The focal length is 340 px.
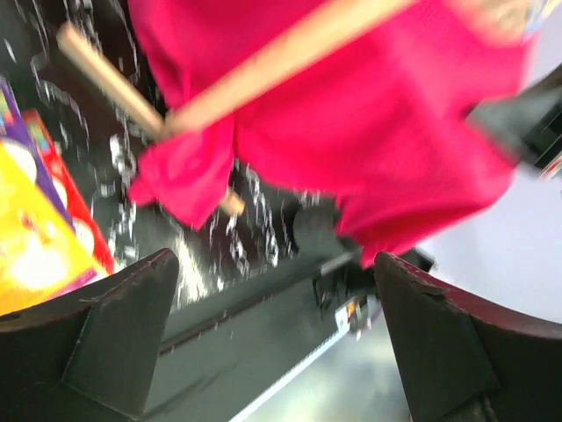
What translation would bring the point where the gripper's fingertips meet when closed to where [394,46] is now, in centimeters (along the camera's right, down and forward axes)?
(9.3, -15.6, 12.7)

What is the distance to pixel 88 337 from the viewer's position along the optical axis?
0.261 feet

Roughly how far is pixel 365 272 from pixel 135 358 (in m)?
0.531

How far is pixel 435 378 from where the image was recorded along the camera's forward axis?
0.323 ft

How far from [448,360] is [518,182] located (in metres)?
0.752

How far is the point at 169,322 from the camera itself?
0.396m

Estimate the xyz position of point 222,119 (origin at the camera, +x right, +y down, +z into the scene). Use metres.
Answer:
(-0.068, -0.109, 0.392)

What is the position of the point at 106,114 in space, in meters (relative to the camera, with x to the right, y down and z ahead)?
(-0.193, -0.109, 0.373)

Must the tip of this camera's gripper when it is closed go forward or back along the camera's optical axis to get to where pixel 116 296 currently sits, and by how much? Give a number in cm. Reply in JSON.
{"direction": "back", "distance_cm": 5.6}

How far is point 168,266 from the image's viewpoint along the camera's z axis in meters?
0.139

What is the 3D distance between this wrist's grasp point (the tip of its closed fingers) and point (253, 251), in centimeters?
35.0

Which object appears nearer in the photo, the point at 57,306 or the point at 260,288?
the point at 57,306

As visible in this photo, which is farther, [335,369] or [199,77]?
[335,369]

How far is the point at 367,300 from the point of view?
674mm

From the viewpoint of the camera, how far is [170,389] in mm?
380

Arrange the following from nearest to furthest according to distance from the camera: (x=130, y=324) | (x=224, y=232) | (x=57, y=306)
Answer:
(x=57, y=306) → (x=130, y=324) → (x=224, y=232)

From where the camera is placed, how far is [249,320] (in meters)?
0.473

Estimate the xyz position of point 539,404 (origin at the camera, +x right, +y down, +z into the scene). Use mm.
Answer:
(48, 35, 63)

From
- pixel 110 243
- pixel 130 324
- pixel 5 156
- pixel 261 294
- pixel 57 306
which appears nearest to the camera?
pixel 57 306

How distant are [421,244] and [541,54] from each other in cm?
46.7

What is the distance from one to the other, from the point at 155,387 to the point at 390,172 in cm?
34.1

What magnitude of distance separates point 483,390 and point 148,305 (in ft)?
0.332

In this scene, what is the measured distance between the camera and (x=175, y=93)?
375 millimetres

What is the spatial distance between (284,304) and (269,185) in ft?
0.609

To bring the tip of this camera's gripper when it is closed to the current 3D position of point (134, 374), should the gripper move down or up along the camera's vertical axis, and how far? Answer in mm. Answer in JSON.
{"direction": "down", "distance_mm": 32}

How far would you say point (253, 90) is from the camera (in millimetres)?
296

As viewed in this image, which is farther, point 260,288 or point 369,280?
point 369,280
